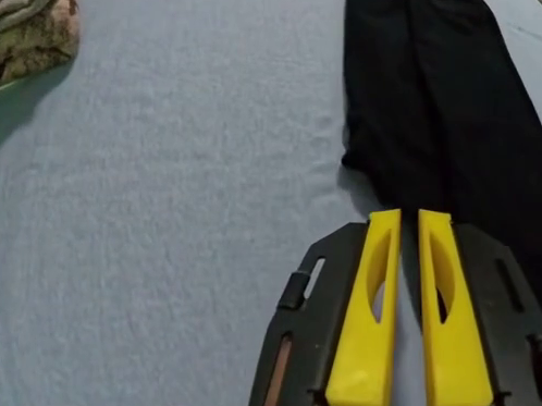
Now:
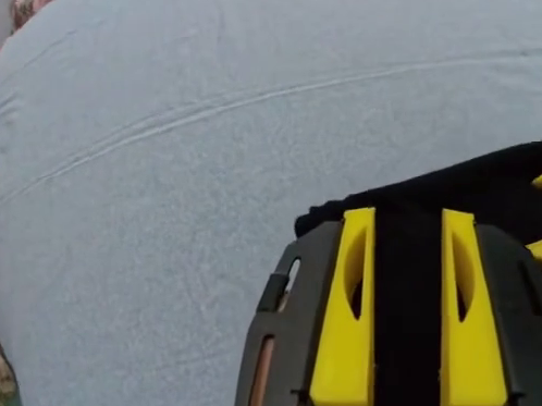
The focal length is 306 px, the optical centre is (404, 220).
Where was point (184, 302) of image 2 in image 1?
[279, 41]
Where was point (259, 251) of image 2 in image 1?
[337, 38]
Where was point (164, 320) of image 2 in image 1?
[259, 45]
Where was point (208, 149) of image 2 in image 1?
out of view
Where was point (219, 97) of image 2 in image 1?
out of view
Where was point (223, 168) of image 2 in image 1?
out of view
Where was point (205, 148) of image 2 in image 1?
out of view
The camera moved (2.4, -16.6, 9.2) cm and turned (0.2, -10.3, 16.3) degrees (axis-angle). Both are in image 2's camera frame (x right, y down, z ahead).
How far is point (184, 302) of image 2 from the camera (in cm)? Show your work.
Match in image 1: (279, 41)
Lens distortion: too large to triangulate
Depth by eye ~ 14.6 cm
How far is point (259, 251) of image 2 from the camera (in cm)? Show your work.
Match in image 1: (337, 38)
Lens distortion: too large to triangulate
Depth by eye ~ 16.7 cm
